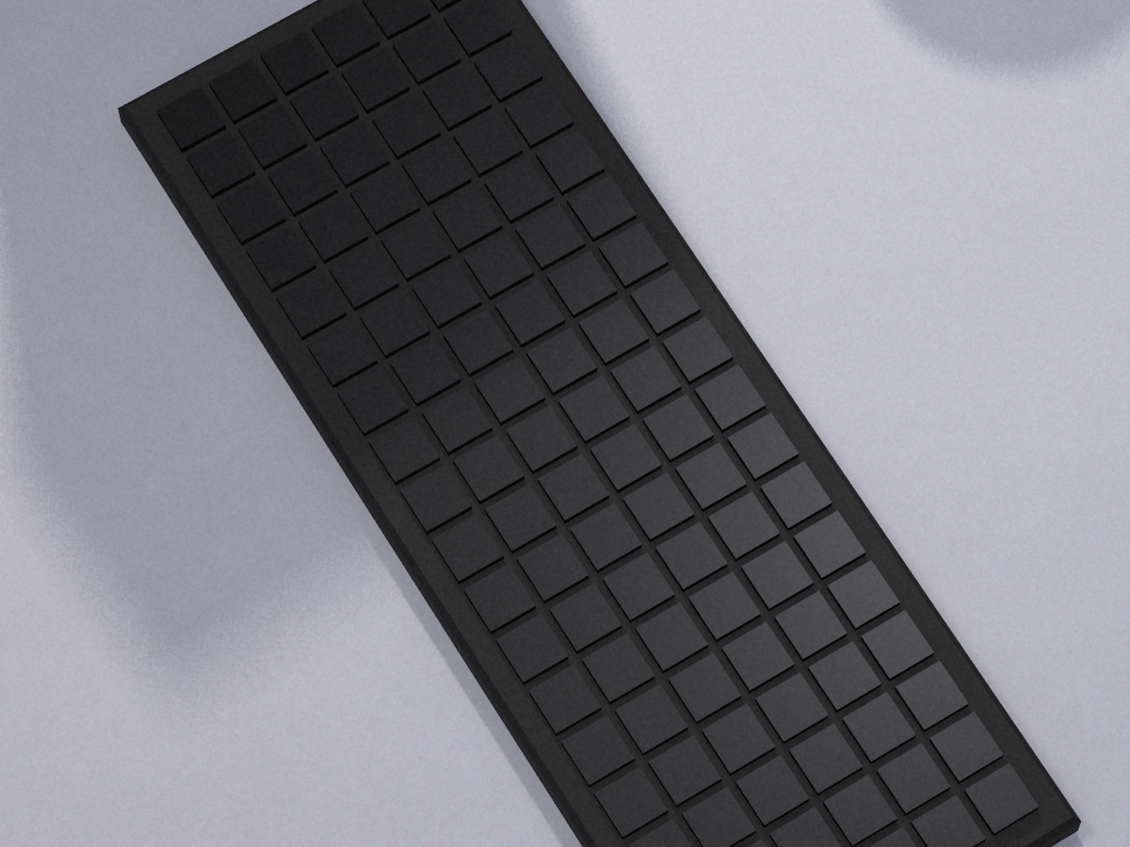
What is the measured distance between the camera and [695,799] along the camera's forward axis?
51.76 inches

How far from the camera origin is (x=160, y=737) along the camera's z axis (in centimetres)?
133.7

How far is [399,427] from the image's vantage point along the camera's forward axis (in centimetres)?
135.6

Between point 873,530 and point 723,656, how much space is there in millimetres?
62

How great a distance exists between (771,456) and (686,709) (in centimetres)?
8.5

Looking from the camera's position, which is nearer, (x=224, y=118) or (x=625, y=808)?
(x=625, y=808)

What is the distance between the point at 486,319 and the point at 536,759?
14.3 cm

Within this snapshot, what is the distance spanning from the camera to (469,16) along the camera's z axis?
4.622 feet

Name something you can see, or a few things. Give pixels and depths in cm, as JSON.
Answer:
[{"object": "keyboard", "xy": [579, 442], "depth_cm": 135.7}]

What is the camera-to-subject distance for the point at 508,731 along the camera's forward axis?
4.388 feet

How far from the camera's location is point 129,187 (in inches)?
55.34

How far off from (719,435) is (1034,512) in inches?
3.97

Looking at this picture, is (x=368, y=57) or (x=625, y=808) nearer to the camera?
(x=625, y=808)

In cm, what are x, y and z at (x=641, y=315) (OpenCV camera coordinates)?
(2.4, -3.4, 137.3)

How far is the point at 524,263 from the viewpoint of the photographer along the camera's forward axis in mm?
1377

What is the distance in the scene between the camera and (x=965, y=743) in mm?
1318

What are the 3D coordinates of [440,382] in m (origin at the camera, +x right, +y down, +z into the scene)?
(-0.039, -0.013, 1.362)
